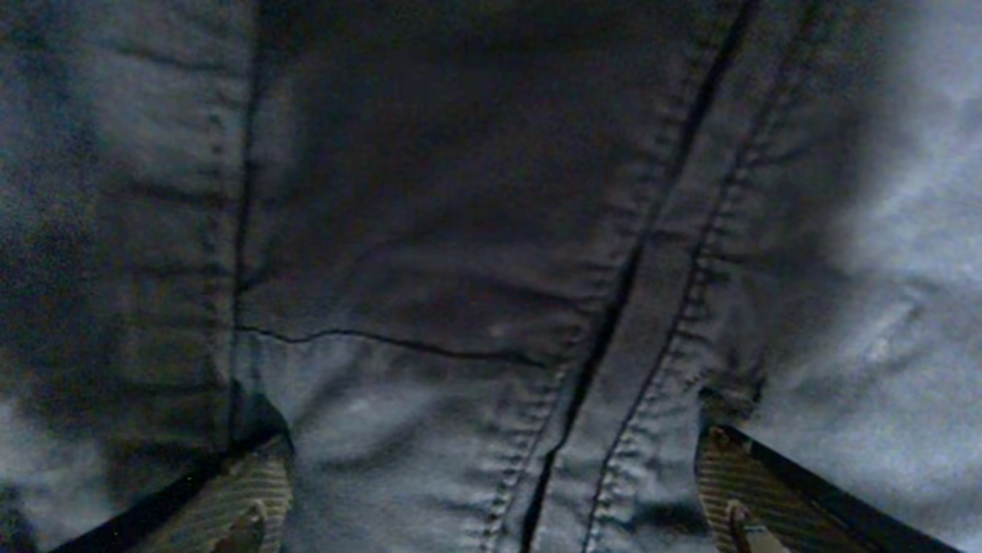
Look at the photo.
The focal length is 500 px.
From the lens, the garment at (x=533, y=232) is about 92 mm away.
Compared with the fingertips, the garment at (x=533, y=232) sits off to the side by 8 mm right.
To point right at the garment at (x=533, y=232), the image-frame shift for the gripper is up.
